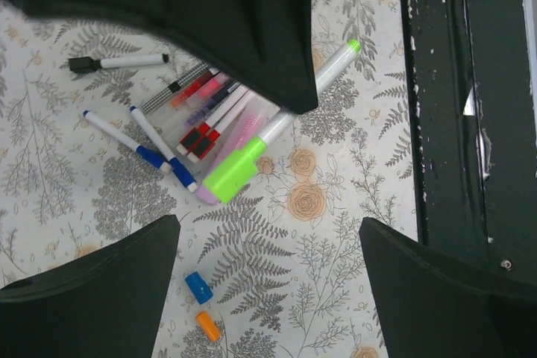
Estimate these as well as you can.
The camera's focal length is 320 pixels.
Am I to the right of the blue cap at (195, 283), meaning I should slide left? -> yes
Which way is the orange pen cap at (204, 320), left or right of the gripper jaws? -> Left, no doubt.
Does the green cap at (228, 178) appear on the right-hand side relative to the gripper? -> no
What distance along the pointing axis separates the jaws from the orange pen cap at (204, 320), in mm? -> About 20 mm, forward only.
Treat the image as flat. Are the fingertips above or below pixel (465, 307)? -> The fingertips appear above pixel (465, 307) in the image.
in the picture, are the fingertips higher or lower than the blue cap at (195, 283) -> The fingertips are higher in the picture.
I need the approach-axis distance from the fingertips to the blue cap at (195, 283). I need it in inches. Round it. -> 2 in along the approach axis.
